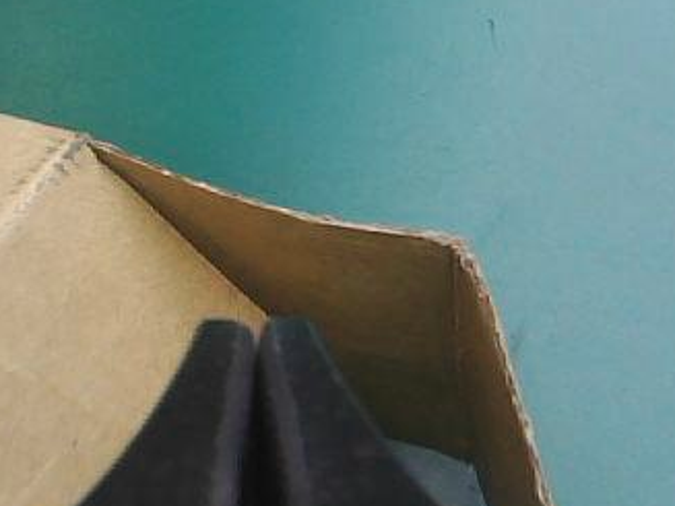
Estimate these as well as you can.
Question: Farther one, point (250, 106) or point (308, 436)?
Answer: point (250, 106)

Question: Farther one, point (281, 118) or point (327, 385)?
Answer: point (281, 118)

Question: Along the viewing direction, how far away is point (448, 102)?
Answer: 17.9 in

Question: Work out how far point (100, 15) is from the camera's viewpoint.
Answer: 19.6 in

